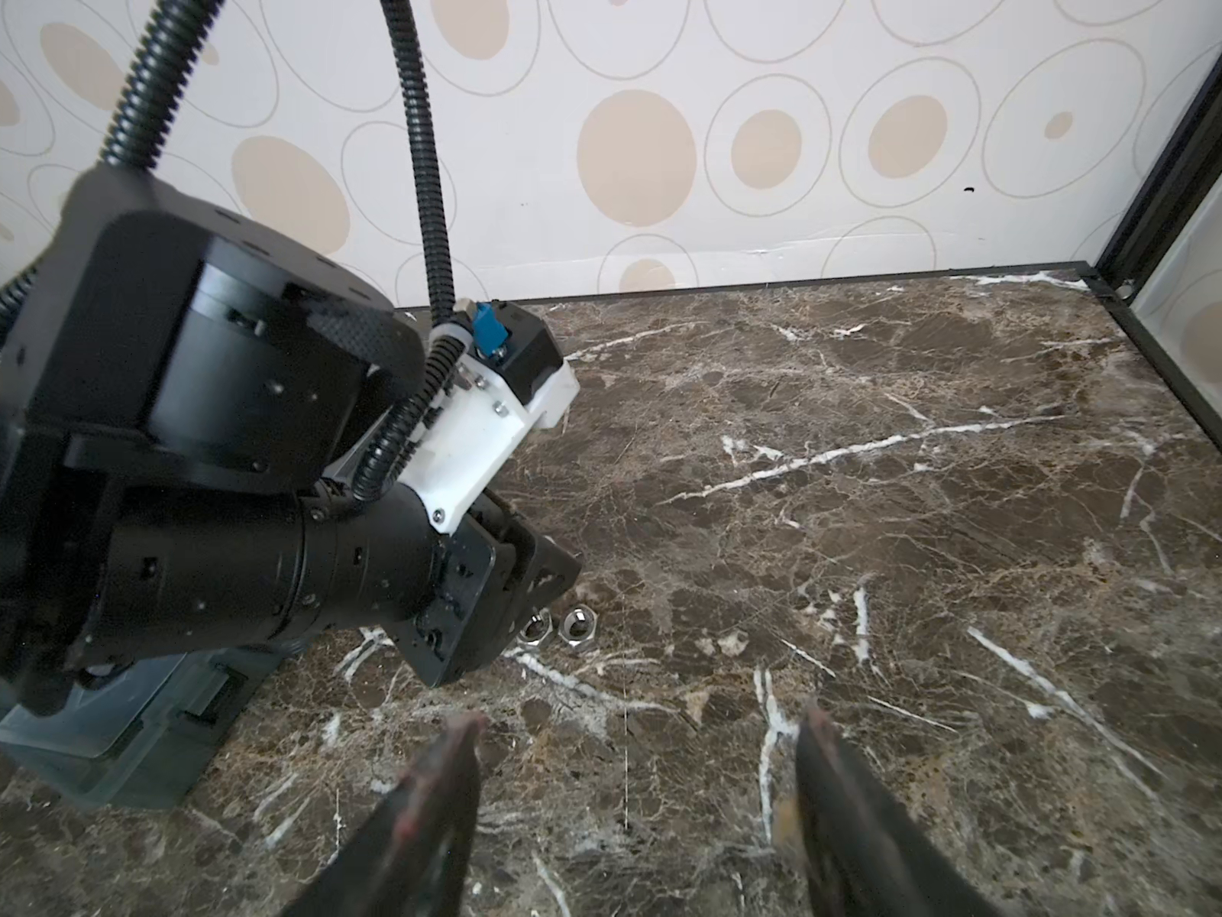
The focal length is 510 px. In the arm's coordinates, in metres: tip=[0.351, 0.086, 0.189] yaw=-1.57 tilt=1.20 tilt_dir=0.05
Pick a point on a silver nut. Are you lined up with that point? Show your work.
Silver nut: pixel (578, 625)
Going straight down, the gripper lands at: (688, 868)
Error right in the picture: about -0.057 m
Error up in the picture: about 0.106 m
Picture right, in the arm's axes = (cos(yaw), sin(yaw)) = (cos(-1.57), sin(-1.57)) = (0.001, -1.000)
Picture up, in the arm's axes = (-sin(yaw), cos(yaw)) = (1.000, 0.001)
Move = error right * picture right + error up * picture up = -0.057 * (0.001, -1.000) + 0.106 * (1.000, 0.001) = (0.106, 0.057) m
New position = tip + move = (0.351, 0.086) + (0.106, 0.057) = (0.457, 0.143) m
Distance to move = sqrt(0.106^2 + 0.057^2) = 0.120 m
Lined up (within 0.02 m)? 0.120 >= 0.02, so no
